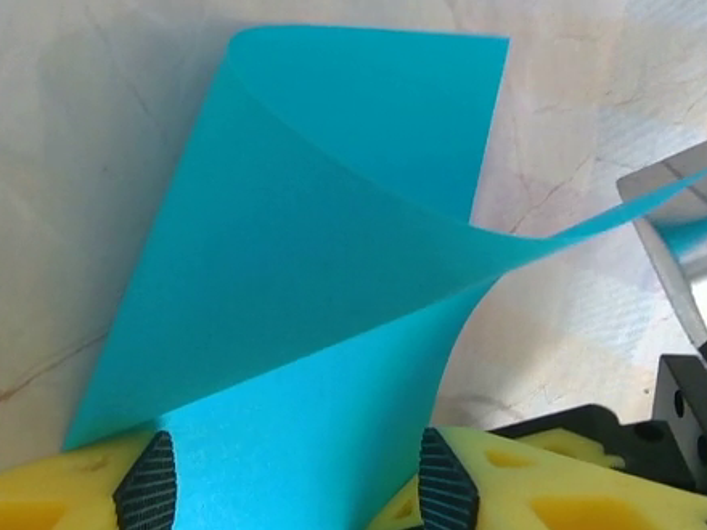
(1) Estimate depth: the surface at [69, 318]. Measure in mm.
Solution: 73 mm
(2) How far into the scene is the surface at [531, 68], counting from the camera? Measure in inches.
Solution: 5.6 in
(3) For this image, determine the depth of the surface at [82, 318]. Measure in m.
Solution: 0.075 m
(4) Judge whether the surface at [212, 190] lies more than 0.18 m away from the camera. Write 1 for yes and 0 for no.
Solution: 0
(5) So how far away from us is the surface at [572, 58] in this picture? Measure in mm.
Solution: 157 mm
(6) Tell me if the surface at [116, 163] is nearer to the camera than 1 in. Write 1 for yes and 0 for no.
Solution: 0
